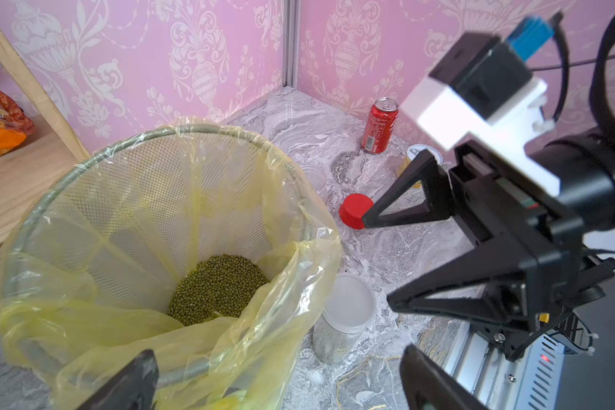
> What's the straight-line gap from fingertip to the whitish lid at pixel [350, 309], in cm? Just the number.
17.3
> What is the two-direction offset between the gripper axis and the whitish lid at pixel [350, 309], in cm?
7.1 to the right, 10.1 down
